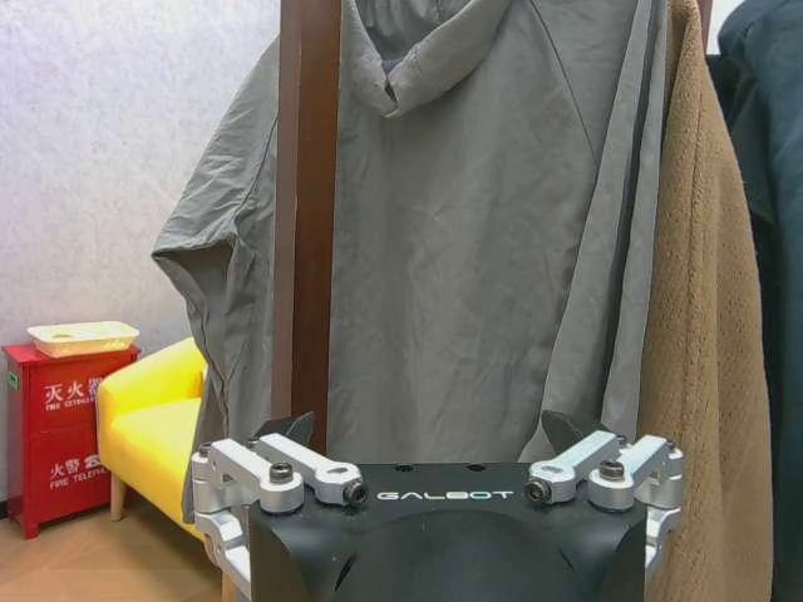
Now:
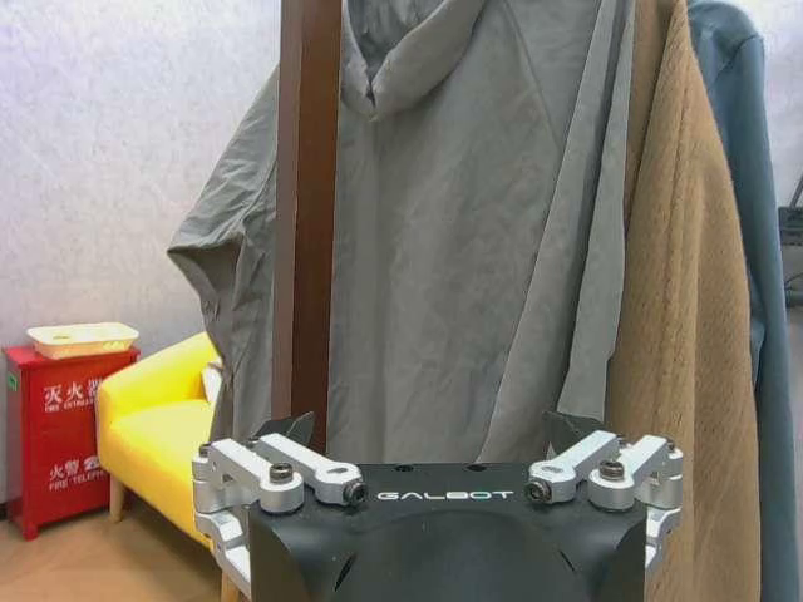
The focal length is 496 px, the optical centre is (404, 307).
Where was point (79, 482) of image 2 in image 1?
[80, 480]
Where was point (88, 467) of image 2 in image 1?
[89, 465]
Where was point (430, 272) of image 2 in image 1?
[458, 267]
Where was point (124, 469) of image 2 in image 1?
[125, 468]
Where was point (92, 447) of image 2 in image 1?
[92, 445]
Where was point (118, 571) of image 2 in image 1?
[120, 570]
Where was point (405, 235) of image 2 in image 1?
[432, 231]
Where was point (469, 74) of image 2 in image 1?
[498, 73]
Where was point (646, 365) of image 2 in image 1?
[671, 357]
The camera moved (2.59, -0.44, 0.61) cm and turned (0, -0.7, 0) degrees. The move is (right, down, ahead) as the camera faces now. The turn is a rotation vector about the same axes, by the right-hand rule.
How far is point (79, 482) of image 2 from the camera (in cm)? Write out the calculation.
In image 1: (80, 480)
Lens distortion: small
Without the rotation = (80, 480) rotated by (0, 0.7, 0) degrees = (89, 479)
Shift in x = 89 − 79 = 10 px
Pixels from centre = 89 − 404 = -315 px
Depth = (focal length × move right − pixels from centre × move ahead) ÷ shift = (496 × 2.59 − (-315) × 0.61) ÷ 10 = (1284.64 − (-192.15)) ÷ 10 = 1476.79 ÷ 10 = 147.7 cm
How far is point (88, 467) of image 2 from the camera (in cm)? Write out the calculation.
In image 1: (89, 465)
Lens distortion: small
Without the rotation = (89, 465) rotated by (0, 0.7, 0) degrees = (97, 464)
Shift in x = 97 − 88 = 9 px, too small to triangulate
Depth ≈ 150.1 cm
